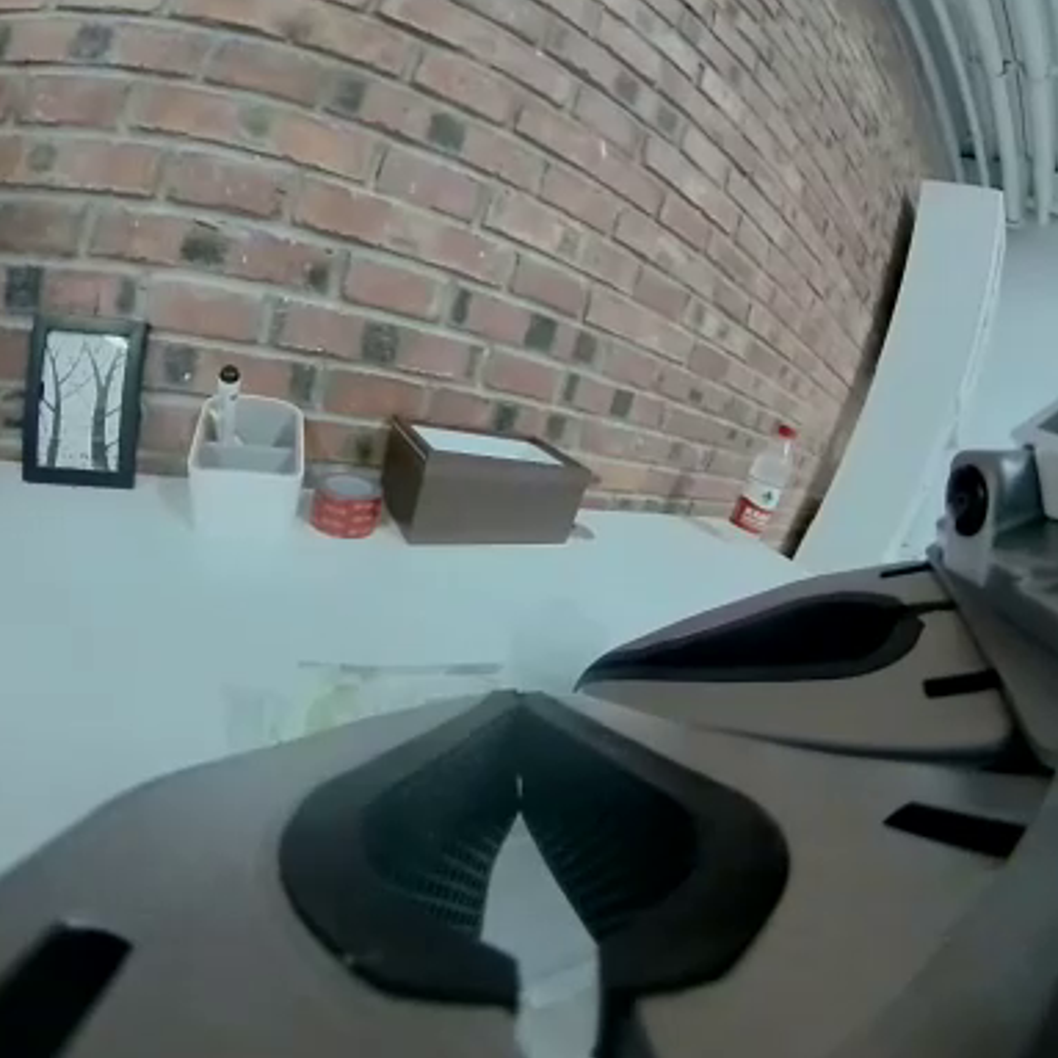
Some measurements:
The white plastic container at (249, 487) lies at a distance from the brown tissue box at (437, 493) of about 0.16 meters.
